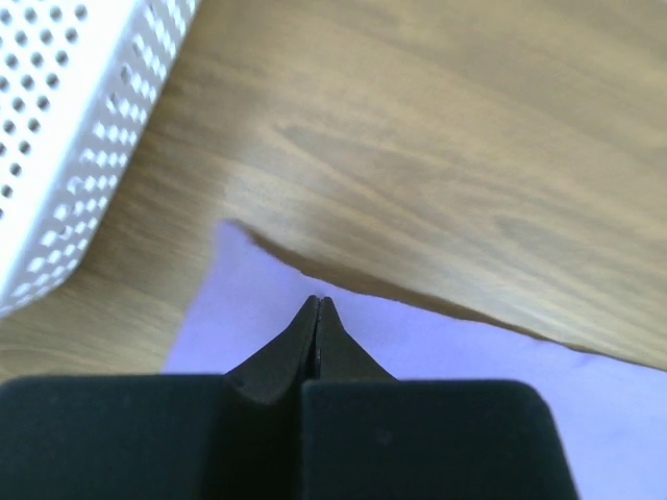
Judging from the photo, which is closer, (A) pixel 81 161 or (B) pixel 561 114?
(A) pixel 81 161

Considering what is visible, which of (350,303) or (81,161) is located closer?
(81,161)

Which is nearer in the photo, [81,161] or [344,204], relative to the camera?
[81,161]

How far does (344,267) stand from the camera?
0.211m

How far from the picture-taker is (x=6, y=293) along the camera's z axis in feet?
0.427

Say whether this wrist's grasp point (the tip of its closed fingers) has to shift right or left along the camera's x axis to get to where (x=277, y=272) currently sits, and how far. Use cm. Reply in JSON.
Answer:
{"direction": "left", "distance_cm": 2.4}

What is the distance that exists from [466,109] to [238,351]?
171 mm

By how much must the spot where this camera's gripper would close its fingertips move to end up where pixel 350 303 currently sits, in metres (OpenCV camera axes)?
(0.014, 0.007, 0.063)

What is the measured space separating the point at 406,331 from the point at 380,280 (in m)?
0.030

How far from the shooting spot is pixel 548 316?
8.42 inches

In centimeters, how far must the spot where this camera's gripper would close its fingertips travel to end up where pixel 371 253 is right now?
6.9

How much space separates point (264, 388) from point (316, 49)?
7.18 inches

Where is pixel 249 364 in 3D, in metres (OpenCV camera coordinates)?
(-0.018, 0.023, 0.087)

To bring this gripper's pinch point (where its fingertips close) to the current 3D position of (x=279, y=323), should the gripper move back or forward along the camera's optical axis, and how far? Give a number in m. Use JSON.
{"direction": "forward", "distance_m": 0.064}

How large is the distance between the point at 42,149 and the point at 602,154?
0.242 m

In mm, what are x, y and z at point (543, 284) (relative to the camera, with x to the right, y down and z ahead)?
(109, 16, 213)

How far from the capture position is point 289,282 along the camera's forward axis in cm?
21.2

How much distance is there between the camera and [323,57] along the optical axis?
203 millimetres

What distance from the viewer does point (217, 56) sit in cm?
20.3

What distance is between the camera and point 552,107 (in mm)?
206

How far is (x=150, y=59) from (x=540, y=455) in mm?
184

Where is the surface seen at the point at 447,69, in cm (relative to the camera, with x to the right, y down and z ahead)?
(5.6, -9.4, 20.4)

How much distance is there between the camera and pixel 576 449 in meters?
0.219

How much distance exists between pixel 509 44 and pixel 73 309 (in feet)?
0.861

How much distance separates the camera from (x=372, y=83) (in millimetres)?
205
